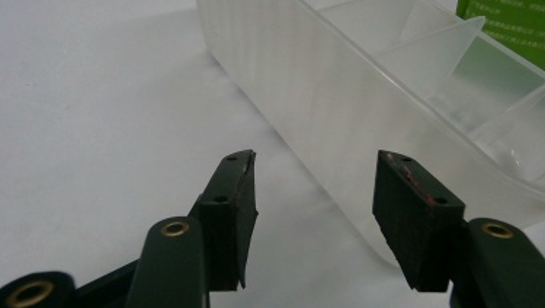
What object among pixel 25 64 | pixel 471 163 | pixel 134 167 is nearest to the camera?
pixel 471 163

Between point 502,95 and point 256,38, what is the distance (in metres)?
0.161

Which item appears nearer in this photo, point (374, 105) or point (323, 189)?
point (374, 105)

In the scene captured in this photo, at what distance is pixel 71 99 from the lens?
20.3 cm

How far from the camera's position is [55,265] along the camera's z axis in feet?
0.472

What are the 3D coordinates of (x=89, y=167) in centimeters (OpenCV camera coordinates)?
(-9.9, 0.8, 17.5)

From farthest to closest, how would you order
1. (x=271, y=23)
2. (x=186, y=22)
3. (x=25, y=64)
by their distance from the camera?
(x=186, y=22) > (x=25, y=64) > (x=271, y=23)

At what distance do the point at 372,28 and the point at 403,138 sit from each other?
152 millimetres

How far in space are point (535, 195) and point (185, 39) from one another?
241 mm

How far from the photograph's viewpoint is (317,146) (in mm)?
161

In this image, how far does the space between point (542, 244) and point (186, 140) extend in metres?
0.212

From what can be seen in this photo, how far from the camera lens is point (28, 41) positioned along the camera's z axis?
233 millimetres

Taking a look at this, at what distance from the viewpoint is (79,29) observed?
246 millimetres

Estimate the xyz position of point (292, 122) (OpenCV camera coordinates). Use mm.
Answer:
(11, -17, 173)

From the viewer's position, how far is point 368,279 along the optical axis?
0.150 meters

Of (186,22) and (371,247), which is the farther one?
(186,22)

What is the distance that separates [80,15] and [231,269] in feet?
0.878

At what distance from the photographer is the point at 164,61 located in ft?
0.761

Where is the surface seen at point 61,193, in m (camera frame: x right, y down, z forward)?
(-0.108, 0.020, 0.165)

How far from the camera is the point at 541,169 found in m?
0.185

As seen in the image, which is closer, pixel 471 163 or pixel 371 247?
pixel 471 163

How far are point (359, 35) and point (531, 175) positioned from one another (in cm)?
14.2

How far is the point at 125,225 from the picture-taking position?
0.157 m
